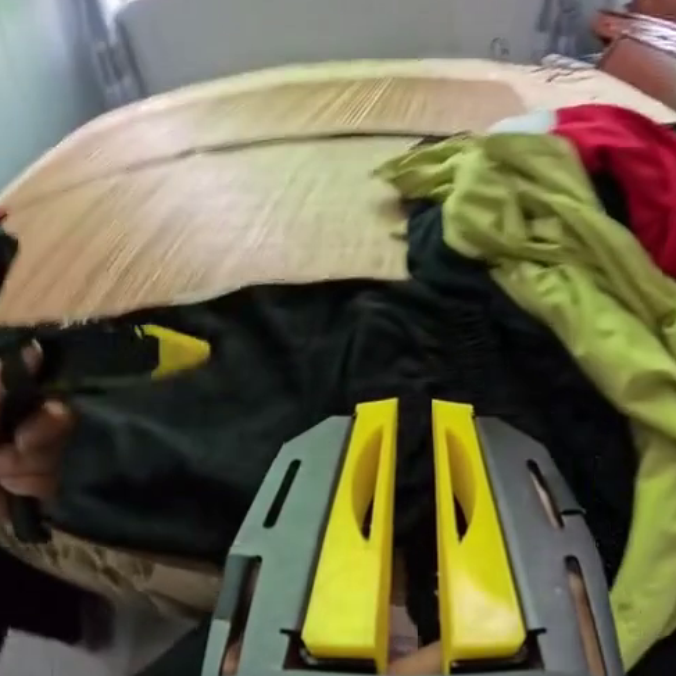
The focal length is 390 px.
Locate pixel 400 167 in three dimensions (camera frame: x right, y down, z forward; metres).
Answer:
(0.081, -0.251, 0.546)

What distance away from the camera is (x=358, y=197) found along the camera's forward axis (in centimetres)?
56.3

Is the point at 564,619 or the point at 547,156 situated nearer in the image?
the point at 564,619

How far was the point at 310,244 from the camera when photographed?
49.2 cm

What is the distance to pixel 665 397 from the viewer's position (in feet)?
0.603

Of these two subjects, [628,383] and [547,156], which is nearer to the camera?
[628,383]

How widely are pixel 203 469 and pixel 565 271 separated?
310mm

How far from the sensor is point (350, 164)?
0.650 metres

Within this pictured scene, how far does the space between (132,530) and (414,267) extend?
357 mm

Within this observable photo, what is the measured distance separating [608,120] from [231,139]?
78.1 centimetres

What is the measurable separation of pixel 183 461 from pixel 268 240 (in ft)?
1.063

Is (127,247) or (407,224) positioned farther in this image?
(127,247)

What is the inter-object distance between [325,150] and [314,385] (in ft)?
1.837

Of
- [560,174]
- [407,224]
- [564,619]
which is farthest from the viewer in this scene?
[407,224]

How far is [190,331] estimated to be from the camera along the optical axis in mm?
398

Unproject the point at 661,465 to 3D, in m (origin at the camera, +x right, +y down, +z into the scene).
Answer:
(0.198, 0.071, 0.173)

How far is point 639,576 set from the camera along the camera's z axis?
0.146 meters

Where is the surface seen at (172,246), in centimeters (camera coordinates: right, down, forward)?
(-24.4, -14.0, 55.9)

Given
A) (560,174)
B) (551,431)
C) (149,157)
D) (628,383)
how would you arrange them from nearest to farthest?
(628,383), (551,431), (560,174), (149,157)

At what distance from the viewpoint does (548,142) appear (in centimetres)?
30.3

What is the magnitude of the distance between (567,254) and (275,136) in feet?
2.364

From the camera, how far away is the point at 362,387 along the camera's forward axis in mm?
280

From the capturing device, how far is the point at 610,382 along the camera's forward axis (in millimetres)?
206
